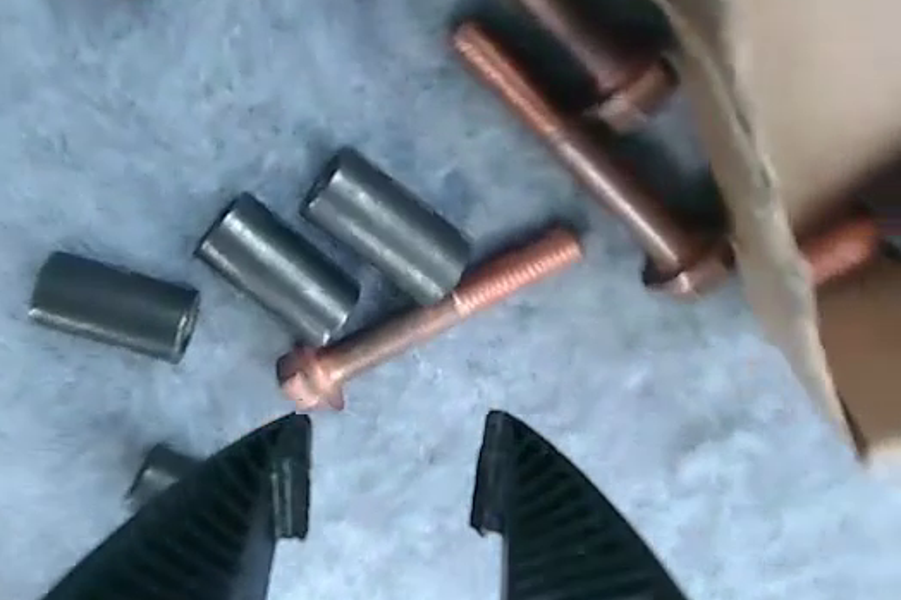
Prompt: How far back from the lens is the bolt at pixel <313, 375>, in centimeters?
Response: The depth is 18.2 centimeters.

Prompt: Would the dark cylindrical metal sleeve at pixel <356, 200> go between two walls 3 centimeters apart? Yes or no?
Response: Yes

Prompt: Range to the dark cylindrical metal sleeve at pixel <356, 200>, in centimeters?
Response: Around 15.8 centimeters.

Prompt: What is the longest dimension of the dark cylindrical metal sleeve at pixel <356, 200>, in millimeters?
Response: I'd say 36 millimeters.

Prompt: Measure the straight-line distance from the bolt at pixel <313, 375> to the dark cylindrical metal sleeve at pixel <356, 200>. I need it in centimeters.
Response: Close to 4.6 centimeters.

